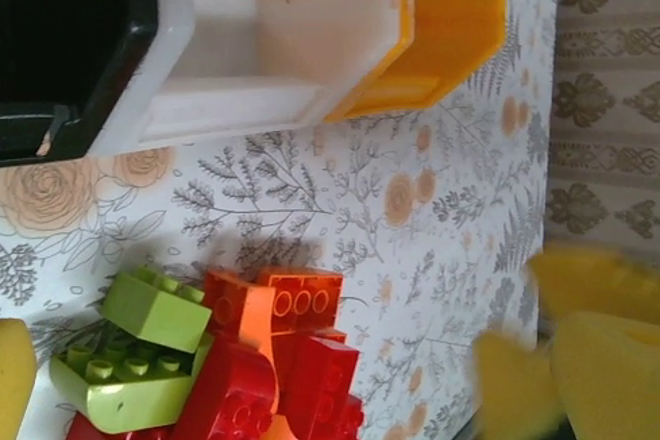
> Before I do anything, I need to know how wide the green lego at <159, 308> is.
0.025m
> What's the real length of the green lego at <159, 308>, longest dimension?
0.043m
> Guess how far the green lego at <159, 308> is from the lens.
0.206m
